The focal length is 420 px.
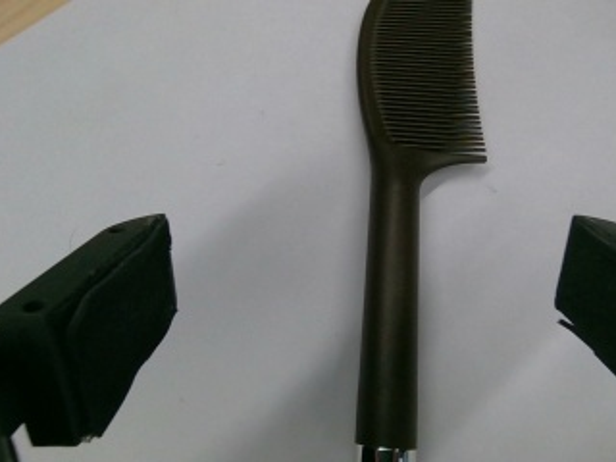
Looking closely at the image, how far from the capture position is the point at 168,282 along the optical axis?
0.089 m

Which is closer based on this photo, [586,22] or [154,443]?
[154,443]

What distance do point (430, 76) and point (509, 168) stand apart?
5.4 cm

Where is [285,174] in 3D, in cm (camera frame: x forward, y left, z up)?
(18.1, 0.9, 2.4)

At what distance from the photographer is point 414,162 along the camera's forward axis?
0.526 ft

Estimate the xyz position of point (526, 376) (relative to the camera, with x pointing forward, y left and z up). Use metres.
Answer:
(0.138, -0.075, -0.050)

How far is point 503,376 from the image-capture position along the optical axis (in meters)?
0.139

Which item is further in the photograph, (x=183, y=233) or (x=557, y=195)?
(x=183, y=233)

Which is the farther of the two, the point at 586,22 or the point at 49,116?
the point at 49,116

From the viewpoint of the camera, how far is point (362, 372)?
137 millimetres

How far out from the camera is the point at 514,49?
0.182 meters

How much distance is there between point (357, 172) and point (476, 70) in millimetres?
73

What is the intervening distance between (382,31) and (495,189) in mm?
91

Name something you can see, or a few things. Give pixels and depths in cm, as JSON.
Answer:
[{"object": "comb", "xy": [393, 289], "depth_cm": 14.3}]

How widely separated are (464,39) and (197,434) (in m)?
0.199

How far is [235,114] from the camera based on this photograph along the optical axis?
0.641 ft

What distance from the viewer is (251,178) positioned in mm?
183

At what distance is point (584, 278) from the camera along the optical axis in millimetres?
81
